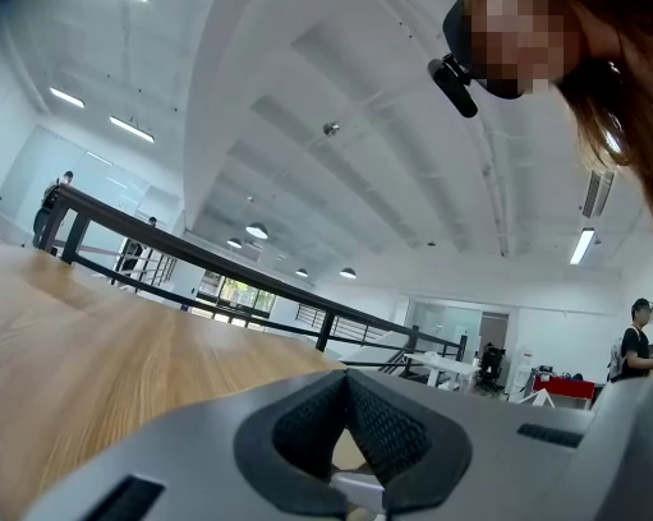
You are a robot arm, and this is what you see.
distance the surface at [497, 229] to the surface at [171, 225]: 7.12 m.
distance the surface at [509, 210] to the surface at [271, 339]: 4.16 m.
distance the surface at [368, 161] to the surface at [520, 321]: 5.32 m.
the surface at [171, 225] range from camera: 3.97 m.
